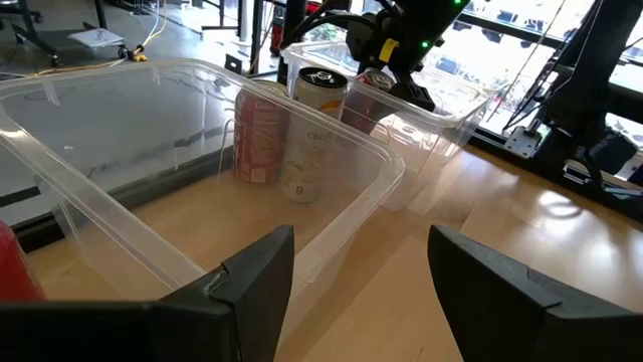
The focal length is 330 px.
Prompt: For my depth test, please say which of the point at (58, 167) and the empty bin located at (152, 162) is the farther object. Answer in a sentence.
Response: Of the point at (58, 167) and the empty bin located at (152, 162), the more distant from the viewpoint is the empty bin located at (152, 162).

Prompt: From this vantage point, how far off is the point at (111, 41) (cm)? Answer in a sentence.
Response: The camera sees the point at (111, 41) at a depth of 248.4 cm.

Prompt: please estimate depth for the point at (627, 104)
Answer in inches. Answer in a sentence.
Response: Measured from the camera, the point at (627, 104) is 28.9 in away.

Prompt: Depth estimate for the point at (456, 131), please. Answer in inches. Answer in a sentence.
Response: From where the picture was taken, the point at (456, 131) is about 15.8 in away.

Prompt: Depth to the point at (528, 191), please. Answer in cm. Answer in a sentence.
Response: The camera is separated from the point at (528, 191) by 55.9 cm.

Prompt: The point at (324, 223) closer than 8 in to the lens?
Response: no

